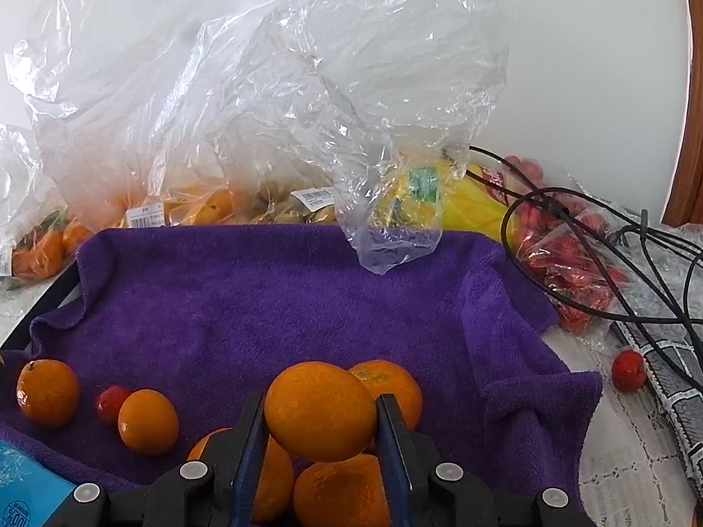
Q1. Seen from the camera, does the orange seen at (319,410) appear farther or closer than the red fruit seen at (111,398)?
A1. closer

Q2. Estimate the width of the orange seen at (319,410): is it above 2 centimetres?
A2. yes

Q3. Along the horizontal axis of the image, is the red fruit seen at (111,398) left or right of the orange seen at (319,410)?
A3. left

